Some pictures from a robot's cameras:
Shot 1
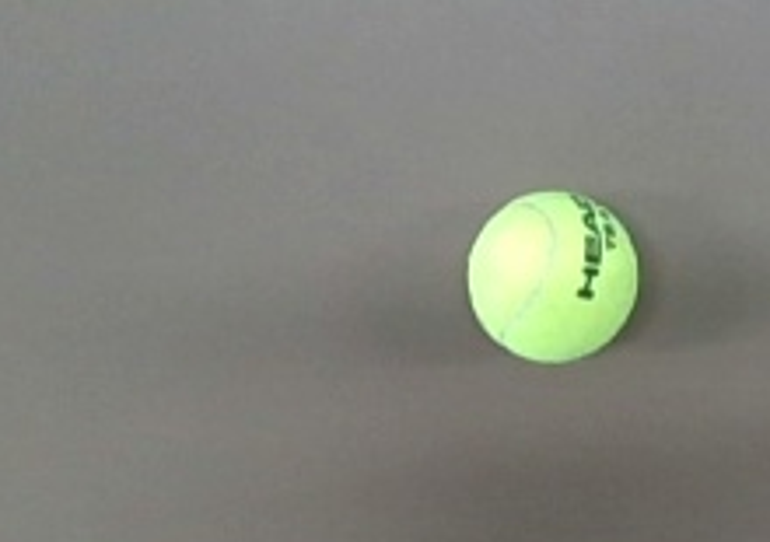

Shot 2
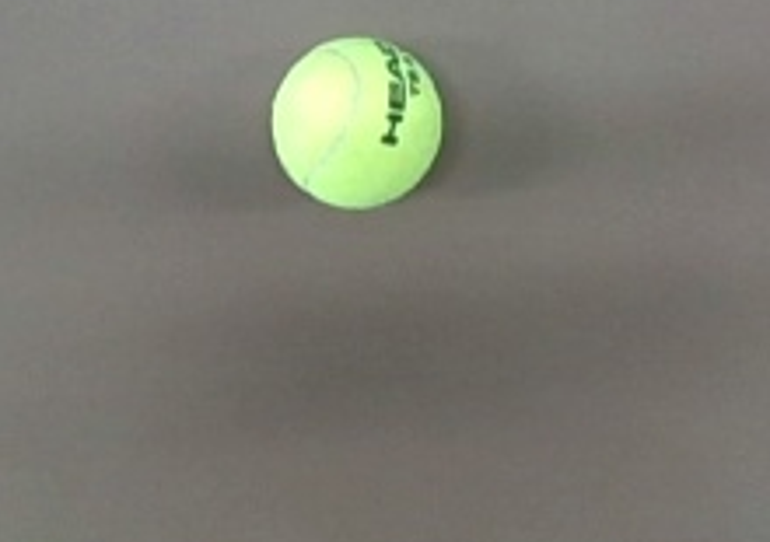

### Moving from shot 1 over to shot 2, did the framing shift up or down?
Down.

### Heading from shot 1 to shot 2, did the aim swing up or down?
Down.

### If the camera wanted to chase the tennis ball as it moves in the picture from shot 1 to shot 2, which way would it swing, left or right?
Left.

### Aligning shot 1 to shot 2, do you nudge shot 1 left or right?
Left.

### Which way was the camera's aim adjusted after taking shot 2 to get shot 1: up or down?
Up.

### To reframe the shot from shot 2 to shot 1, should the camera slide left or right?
Left.

